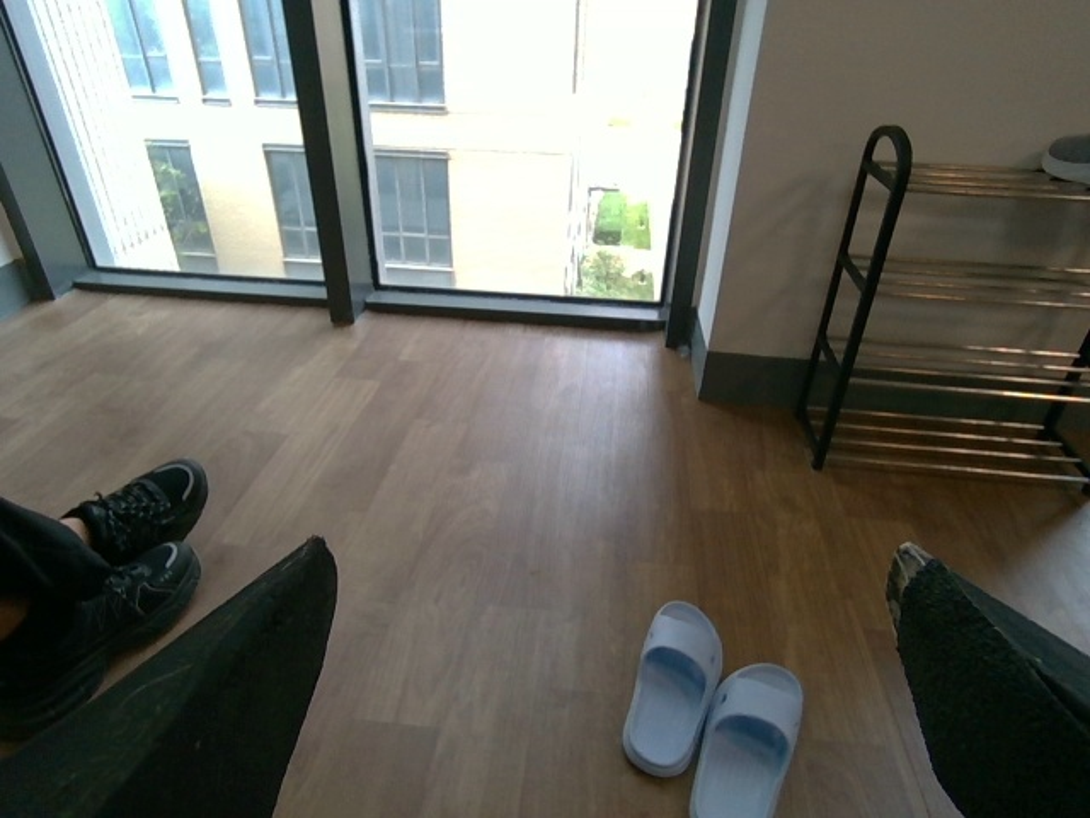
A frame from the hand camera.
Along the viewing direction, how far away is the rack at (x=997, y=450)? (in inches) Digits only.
42.6
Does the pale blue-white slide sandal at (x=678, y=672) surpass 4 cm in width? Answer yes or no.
Yes
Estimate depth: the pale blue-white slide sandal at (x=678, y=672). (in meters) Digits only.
0.715
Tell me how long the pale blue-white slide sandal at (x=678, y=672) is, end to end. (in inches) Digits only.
7.1
